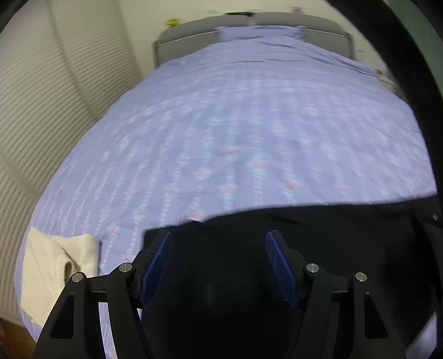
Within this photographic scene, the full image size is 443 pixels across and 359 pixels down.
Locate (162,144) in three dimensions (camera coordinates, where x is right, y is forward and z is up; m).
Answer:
(-0.138, 0.401, 0.083)

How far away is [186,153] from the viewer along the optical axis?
0.362 m

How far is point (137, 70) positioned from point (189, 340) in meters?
2.323

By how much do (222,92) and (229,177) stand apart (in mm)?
374

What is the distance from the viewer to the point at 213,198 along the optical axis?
0.277 meters

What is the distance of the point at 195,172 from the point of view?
32.2 centimetres

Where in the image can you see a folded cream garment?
[56,269]

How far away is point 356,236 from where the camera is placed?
0.185 metres

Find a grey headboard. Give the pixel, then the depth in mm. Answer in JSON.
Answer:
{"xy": [192, 40], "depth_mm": 1206}

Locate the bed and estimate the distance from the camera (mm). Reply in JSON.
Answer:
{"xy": [250, 121], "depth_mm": 397}

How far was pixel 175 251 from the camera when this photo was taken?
0.216 meters

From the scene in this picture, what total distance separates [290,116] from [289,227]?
29.2 cm

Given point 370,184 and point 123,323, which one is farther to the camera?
point 370,184

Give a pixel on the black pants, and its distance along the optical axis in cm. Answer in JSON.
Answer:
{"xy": [323, 236], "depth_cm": 19.5}

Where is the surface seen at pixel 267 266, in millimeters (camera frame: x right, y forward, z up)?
(55, 187, -102)

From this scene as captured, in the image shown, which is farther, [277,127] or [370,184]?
[277,127]

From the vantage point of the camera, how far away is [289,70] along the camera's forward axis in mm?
679

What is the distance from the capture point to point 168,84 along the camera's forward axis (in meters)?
0.749

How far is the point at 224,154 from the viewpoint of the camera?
33.6 cm

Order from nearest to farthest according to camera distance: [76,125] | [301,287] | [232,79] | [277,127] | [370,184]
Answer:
[301,287], [370,184], [277,127], [232,79], [76,125]

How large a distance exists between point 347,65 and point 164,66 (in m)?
1.382
